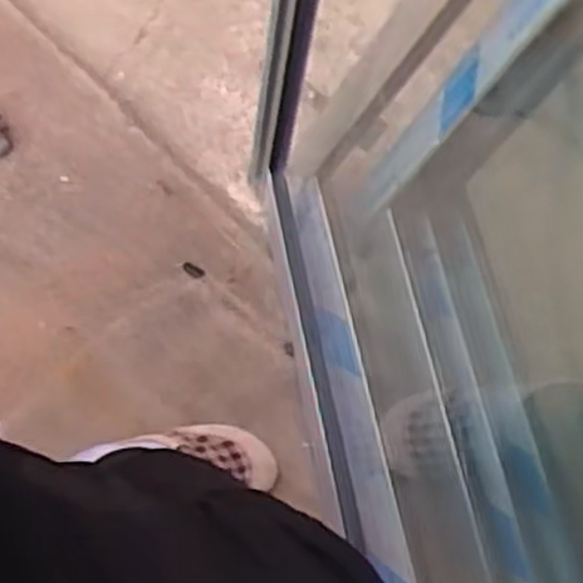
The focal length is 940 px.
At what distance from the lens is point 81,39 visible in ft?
3.892

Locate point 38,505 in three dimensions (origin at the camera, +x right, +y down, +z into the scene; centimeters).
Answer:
(-14.3, 12.1, 52.4)

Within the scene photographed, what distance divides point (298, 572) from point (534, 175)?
2.462ft

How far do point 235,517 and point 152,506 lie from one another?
0.154ft

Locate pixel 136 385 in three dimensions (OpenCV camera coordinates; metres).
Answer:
(-0.165, 0.100, 0.990)

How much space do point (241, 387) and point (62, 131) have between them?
0.389 m

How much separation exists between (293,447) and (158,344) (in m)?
0.185

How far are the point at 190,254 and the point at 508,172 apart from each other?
390 mm

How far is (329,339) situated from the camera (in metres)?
0.982

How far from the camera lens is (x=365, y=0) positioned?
120.1 cm

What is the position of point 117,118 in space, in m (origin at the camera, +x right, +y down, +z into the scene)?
(-0.207, -0.205, 1.139)

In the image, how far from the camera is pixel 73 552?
1.717ft

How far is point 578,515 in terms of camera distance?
3.389 feet

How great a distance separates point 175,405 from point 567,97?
627 millimetres

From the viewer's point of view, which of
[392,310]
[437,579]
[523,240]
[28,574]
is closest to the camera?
[28,574]

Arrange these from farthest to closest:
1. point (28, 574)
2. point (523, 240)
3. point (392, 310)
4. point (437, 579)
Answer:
point (523, 240) > point (392, 310) > point (437, 579) > point (28, 574)

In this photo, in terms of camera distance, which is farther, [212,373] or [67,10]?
[67,10]

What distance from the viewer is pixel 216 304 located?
1.032 meters

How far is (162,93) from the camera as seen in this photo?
1.155m

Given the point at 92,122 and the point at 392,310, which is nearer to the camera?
the point at 392,310

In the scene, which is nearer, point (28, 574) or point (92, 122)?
point (28, 574)

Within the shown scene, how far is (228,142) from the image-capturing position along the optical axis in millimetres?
1124

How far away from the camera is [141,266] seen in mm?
1061
